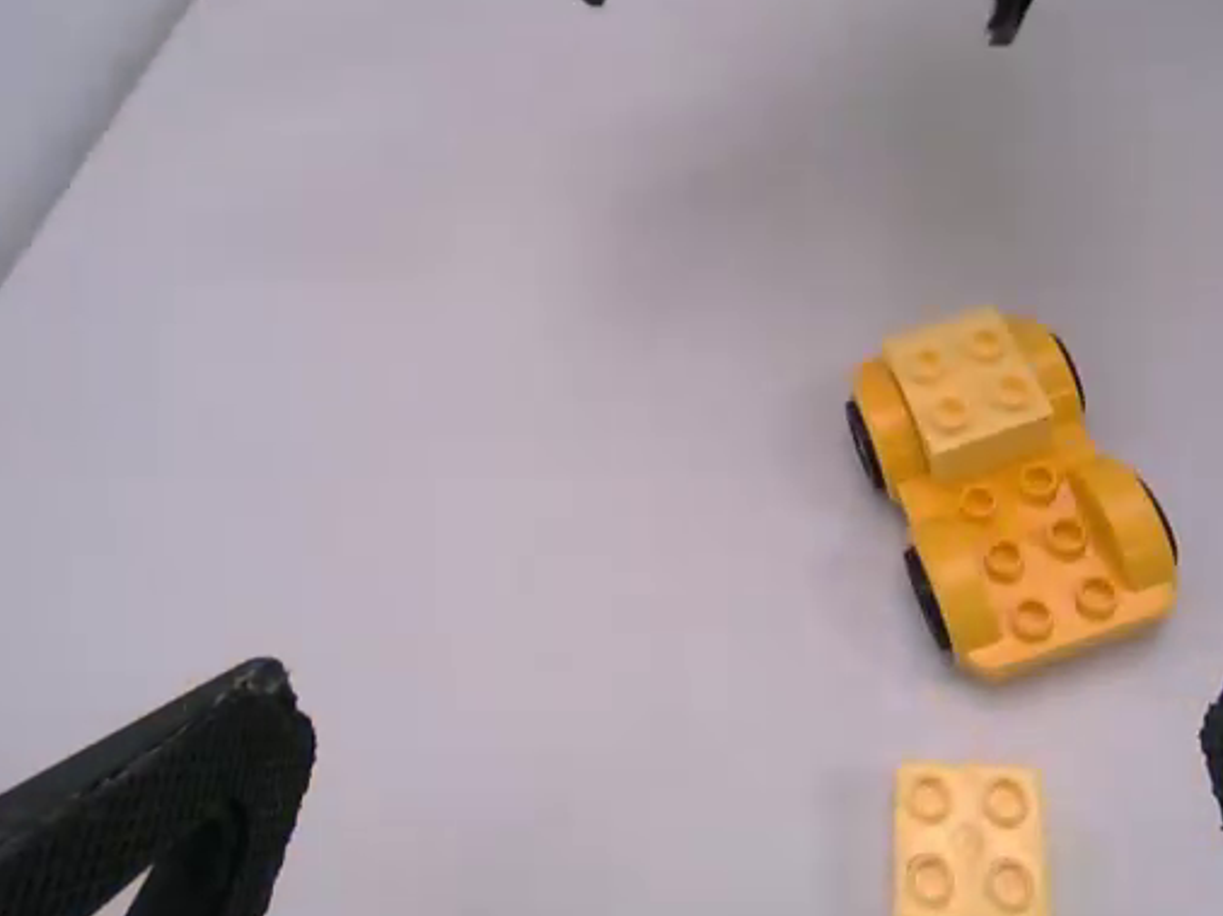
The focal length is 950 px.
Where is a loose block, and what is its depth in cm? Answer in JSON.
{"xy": [972, 851], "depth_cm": 19.7}
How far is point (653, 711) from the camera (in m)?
0.250
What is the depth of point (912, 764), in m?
0.209
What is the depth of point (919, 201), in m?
0.329
